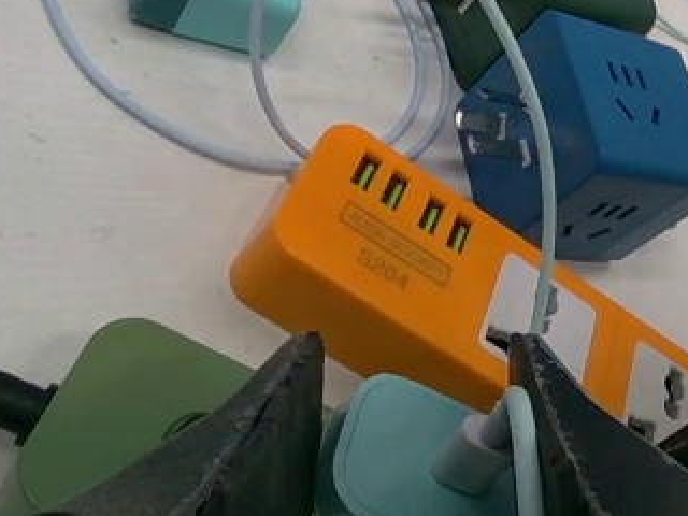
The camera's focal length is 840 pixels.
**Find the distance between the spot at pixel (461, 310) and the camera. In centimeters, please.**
around 21.7 cm

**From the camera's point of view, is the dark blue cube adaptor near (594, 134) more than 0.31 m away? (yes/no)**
no

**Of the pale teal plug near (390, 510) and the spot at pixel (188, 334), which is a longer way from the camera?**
the spot at pixel (188, 334)

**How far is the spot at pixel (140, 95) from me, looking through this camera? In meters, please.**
around 0.241 m

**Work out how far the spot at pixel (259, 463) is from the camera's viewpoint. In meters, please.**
around 0.097 m

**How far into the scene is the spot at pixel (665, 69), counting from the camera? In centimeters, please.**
around 26.3 cm

